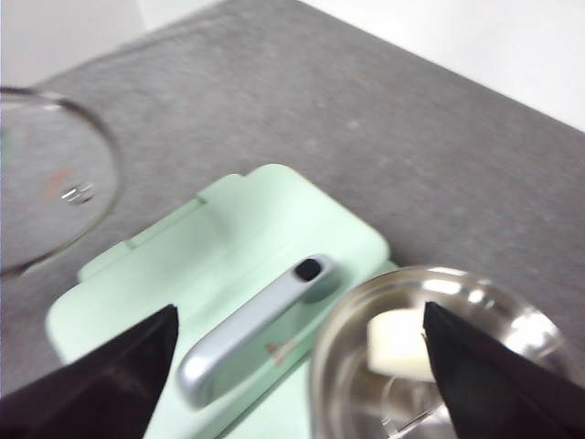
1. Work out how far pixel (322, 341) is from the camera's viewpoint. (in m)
~0.252 m
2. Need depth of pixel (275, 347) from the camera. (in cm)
~29.8 cm
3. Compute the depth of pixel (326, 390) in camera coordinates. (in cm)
~24.8 cm
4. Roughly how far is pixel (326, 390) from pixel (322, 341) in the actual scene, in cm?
~2.8 cm
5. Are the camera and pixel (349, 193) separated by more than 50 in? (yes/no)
no
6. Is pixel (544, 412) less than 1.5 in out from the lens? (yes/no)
no
